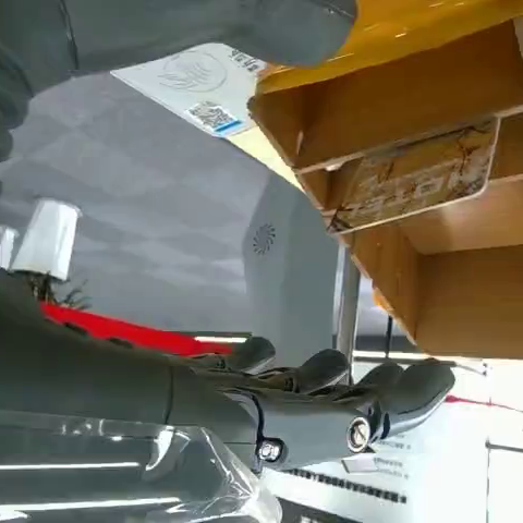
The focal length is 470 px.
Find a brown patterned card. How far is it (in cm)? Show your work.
Pixel: (430, 173)
Edge pixels: (342, 201), (493, 155)
Apparent size = √((493 - 342)² + (201 - 155)²) = 158 px
True size ≈ 5.2 cm
Depth = focal length · true size / apparent size = 470 · 5.2 / 158 = 15.5 cm
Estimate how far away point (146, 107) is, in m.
1.657
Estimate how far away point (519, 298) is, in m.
0.243
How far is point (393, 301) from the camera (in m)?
0.257
